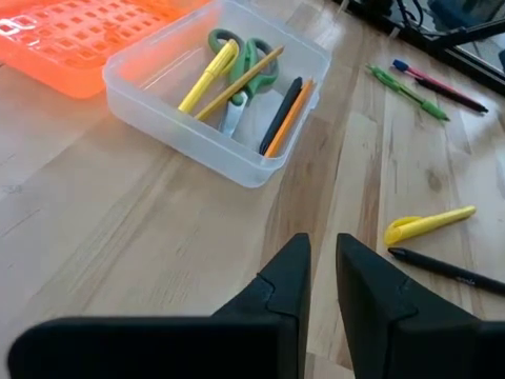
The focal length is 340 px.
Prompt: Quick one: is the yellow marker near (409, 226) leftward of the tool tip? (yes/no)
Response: No.

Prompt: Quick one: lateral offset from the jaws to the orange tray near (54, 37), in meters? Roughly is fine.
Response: Left by 0.20 m.

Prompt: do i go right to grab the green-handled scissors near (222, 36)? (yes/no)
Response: No.

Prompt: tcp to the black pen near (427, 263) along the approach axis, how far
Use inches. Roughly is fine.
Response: About 5 in.

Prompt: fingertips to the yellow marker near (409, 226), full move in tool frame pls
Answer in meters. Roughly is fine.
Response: Right by 0.08 m, then down by 0.07 m, then forward by 0.16 m.

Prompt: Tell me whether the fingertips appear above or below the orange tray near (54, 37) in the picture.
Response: Below.

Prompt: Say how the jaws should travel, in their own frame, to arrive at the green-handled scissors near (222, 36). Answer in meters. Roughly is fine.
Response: Left by 0.09 m, then up by 0.09 m, then forward by 0.28 m.

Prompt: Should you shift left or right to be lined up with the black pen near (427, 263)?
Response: Right.

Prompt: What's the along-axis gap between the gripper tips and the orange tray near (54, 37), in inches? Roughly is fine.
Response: About 8 in.

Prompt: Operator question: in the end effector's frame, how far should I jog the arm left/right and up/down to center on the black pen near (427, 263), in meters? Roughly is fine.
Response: Right by 0.09 m, then down by 0.09 m.

